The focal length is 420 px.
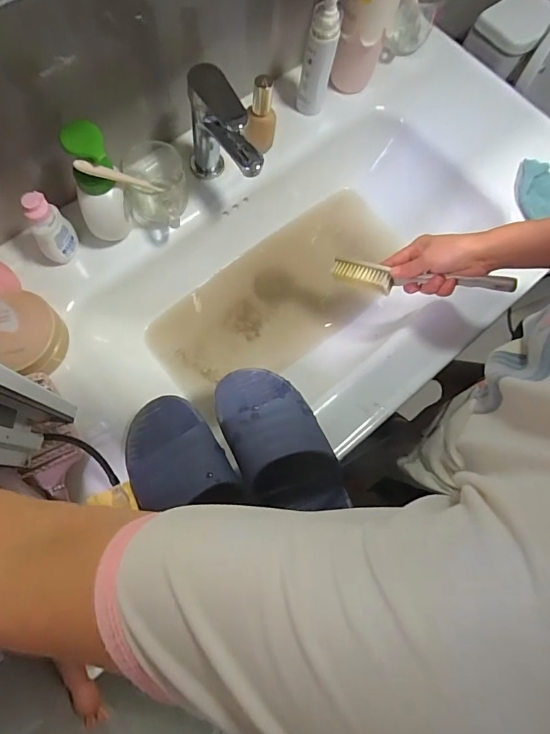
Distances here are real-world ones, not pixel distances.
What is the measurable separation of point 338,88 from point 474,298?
1.334 feet

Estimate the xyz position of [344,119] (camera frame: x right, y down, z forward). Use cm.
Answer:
(10.8, -40.6, 68.0)

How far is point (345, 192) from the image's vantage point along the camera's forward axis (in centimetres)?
74.0

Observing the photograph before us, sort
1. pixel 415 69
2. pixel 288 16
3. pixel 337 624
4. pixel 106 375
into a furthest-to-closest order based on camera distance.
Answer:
pixel 415 69 > pixel 288 16 > pixel 106 375 > pixel 337 624

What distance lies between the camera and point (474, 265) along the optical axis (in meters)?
0.492

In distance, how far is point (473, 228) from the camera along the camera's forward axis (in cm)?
70.4

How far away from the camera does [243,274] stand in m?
0.703

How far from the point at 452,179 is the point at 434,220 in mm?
65

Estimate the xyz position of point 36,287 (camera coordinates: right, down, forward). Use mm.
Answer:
(-324, -108, 534)

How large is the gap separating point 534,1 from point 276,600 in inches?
49.18

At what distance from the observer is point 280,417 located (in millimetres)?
467

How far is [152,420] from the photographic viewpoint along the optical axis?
0.490 meters

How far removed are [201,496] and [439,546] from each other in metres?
0.308

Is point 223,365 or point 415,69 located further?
point 415,69

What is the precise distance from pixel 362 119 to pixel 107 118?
40.5 cm

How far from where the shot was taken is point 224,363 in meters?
0.656

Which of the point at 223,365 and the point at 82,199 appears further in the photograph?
the point at 223,365

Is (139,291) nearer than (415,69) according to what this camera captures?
Yes

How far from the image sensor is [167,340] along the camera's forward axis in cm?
63.7

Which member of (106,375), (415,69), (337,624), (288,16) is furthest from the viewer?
(415,69)

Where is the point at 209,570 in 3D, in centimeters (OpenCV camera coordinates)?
(-2.5, 7.3, 15.1)

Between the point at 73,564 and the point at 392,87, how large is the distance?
822 mm

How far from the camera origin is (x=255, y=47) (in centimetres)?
60.4
